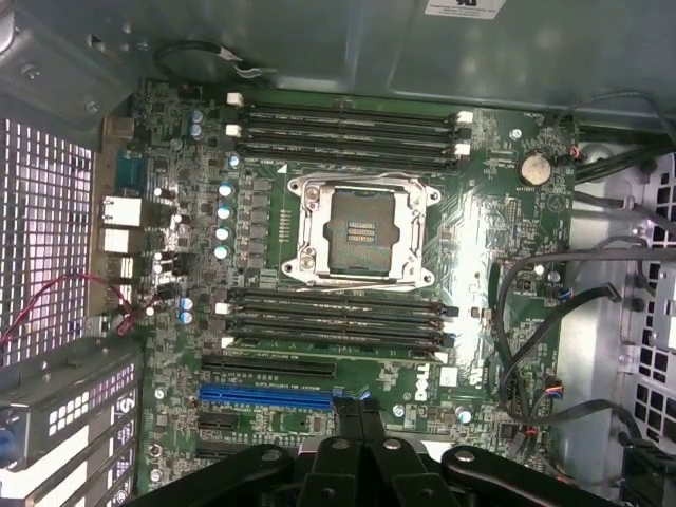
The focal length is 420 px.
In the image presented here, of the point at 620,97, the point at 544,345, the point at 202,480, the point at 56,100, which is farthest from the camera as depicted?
the point at 544,345

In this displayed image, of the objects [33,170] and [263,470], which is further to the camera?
[33,170]

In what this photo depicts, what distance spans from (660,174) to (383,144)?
0.20m

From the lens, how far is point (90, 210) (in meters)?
0.24

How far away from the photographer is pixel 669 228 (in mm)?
275

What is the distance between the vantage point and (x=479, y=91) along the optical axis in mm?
261

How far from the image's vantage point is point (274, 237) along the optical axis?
28.2 cm

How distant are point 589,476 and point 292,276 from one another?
26.4 cm

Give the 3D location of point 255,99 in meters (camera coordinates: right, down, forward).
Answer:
(-0.055, -0.106, 0.277)

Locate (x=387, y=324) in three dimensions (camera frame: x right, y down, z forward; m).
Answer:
(0.034, 0.045, 0.283)

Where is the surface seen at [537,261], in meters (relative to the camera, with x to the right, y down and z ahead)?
(0.124, 0.002, 0.257)

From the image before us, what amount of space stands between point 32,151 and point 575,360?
1.184ft

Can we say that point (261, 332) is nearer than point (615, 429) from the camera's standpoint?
Yes

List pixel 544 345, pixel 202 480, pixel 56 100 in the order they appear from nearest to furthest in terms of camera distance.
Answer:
pixel 202 480 < pixel 56 100 < pixel 544 345

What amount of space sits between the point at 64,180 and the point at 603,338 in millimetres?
367

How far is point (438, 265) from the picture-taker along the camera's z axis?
284mm

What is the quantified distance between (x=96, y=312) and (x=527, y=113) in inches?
12.20

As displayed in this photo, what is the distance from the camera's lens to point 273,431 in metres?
0.29

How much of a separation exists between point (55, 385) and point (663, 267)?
31.4 cm

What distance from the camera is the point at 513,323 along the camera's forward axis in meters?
0.29

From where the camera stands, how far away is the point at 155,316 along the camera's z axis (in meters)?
0.28

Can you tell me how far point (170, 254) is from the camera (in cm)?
28.2

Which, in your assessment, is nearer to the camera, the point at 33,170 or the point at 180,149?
the point at 33,170
